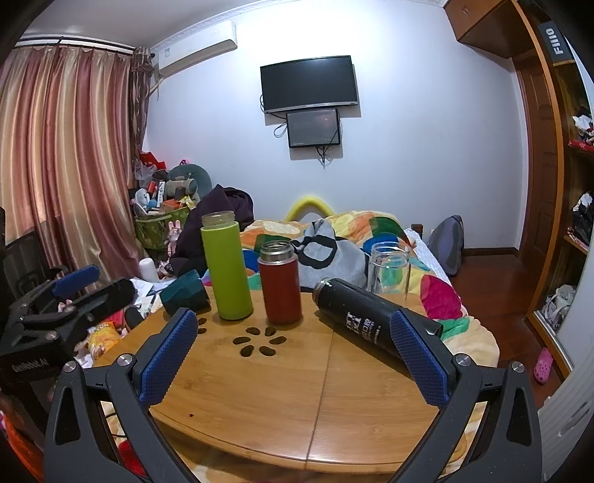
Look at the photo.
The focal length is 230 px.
Accounting for perspective, the smaller of the green bottle and the black television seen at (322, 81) is the green bottle.
To place the green bottle at the black television, the robot would have to move it horizontally to the right in the image.
the green bottle is the destination; in depth from the camera, the black television goes closer
